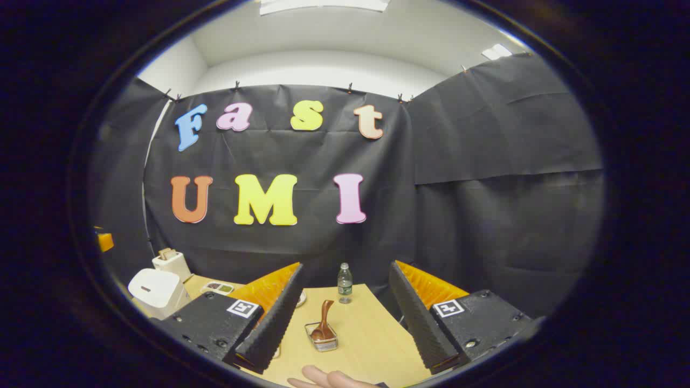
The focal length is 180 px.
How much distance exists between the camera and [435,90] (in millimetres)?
878

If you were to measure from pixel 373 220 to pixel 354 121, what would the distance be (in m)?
0.752

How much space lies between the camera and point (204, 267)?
2.273 ft

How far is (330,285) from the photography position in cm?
94.0

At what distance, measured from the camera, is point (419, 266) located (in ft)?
3.163

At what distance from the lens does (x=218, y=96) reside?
80.6cm

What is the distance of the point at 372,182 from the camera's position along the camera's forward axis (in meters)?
1.037

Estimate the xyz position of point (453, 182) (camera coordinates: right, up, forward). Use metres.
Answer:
(0.585, 0.087, 0.787)

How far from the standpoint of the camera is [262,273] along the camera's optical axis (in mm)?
824

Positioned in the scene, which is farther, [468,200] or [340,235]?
[340,235]

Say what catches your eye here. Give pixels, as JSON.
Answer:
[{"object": "wire chopstick holder", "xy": [322, 342]}]

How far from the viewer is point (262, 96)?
933mm

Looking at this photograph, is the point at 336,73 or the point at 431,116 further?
the point at 336,73

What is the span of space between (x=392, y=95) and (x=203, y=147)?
1550 millimetres

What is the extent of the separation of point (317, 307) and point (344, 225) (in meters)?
0.552

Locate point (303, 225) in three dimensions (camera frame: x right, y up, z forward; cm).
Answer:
(-22.0, -18.2, 94.5)

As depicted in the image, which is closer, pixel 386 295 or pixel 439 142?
pixel 439 142

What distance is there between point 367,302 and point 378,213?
0.602 metres
